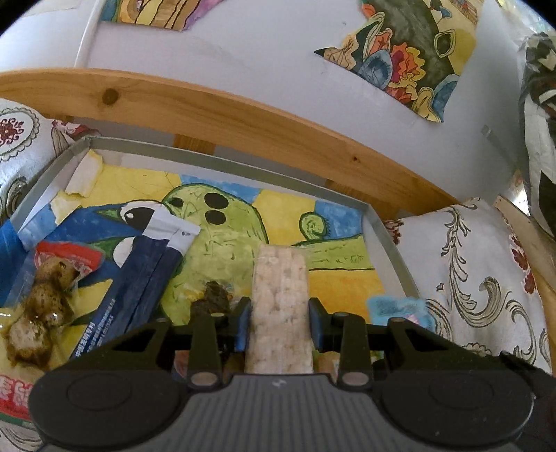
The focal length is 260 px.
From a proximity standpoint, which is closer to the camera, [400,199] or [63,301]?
[63,301]

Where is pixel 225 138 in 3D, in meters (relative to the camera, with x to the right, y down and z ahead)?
(-0.058, -0.108, 0.253)

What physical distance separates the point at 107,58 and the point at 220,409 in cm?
37.7

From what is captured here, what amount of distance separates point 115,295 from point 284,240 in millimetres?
165

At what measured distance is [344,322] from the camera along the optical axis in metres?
0.097

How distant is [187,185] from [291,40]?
22.3 centimetres

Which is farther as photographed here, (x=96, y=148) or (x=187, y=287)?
(x=96, y=148)

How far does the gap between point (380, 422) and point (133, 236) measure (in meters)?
0.209

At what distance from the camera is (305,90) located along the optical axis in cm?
29.6

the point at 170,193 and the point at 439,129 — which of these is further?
the point at 439,129

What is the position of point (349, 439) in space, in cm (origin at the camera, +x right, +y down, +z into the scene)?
(1.4, 4.0, 3.9)

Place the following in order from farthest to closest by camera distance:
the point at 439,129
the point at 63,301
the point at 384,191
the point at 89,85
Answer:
the point at 439,129 → the point at 384,191 → the point at 89,85 → the point at 63,301

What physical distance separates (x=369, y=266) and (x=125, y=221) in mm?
256

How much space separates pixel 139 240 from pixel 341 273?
0.192 meters

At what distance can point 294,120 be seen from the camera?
0.832 feet

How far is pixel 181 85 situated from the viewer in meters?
0.211

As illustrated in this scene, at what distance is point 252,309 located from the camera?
0.442 feet

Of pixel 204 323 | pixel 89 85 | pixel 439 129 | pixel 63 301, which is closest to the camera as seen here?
pixel 204 323

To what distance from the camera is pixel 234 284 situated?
0.199 metres

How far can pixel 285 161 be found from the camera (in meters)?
0.280

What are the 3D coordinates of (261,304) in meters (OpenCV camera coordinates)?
(-0.010, 0.034, 0.137)

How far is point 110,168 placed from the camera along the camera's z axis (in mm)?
221

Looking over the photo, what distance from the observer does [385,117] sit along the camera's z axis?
1.087 feet
